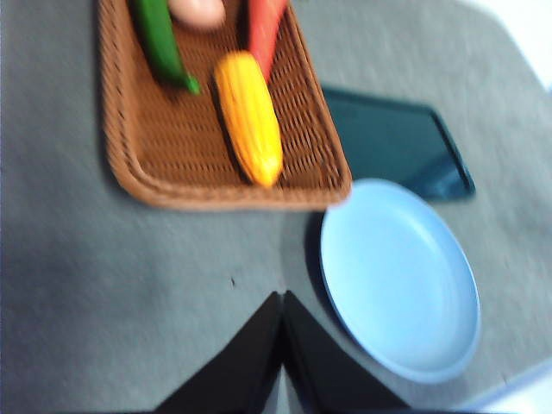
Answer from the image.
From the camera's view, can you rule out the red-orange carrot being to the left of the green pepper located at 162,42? Yes.
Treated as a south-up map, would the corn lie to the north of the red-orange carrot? Yes.
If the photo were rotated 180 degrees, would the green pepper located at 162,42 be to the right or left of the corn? Right.
